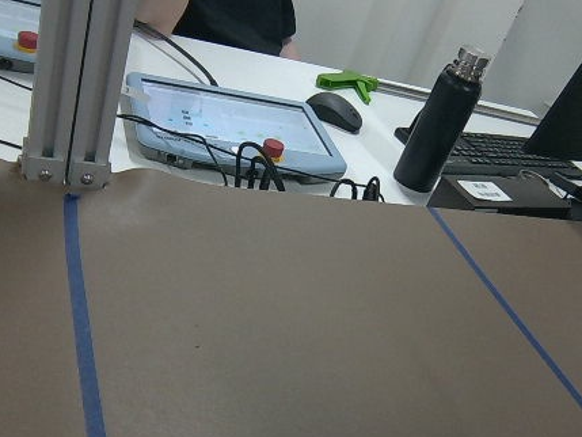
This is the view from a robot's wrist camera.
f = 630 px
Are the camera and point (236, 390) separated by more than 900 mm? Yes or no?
no
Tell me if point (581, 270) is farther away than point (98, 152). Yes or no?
yes
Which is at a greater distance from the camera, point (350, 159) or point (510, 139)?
point (510, 139)
